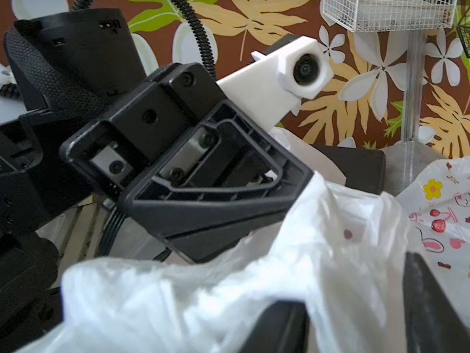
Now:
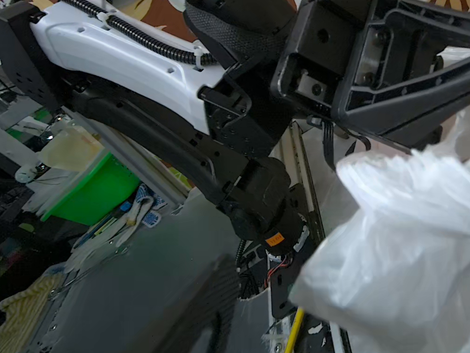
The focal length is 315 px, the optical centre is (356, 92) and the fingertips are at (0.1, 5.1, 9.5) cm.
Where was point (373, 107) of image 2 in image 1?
[163, 204]
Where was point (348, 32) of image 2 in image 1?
[180, 122]
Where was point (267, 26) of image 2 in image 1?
[107, 85]
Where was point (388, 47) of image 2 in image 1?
[210, 151]
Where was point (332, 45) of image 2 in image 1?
[155, 129]
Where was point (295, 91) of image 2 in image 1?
[89, 161]
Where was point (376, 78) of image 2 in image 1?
[184, 176]
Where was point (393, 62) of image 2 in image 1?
[209, 167]
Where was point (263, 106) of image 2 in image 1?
[56, 168]
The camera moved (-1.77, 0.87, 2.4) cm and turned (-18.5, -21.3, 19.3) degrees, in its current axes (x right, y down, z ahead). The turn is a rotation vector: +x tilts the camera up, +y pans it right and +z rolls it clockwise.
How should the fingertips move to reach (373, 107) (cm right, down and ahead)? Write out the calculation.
In image 1: (163, 204)
Lens distortion: small, but non-square pixels can throw off triangulation
Depth by eye ≈ 13.9 cm
Right of the camera = (x - centre x) · depth / focal length = (373 - 356) · 13.9 / 315 = 0.8 cm
Down from the camera = (y - centre y) · depth / focal length = (107 - 92) · 13.9 / 315 = 0.7 cm
Offset = (right, down, depth) - fingertips = (0.8, 0.7, 13.9) - (0.1, 5.1, 9.5) = (0.7, -4.4, 4.4) cm
Between the fingers? no
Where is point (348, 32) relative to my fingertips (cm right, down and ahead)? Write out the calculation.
In image 1: (180, 122)
Lens distortion: small, but non-square pixels can throw off triangulation
Depth by eye ≈ 16.3 cm
Right of the camera ≈ -0.4 cm
Down from the camera ≈ -2.9 cm
Offset = (right, down, depth) - fingertips = (-0.4, -2.9, 16.3) - (0.1, 5.1, 9.5) = (-0.5, -8.0, 6.8) cm
Between the fingers? no
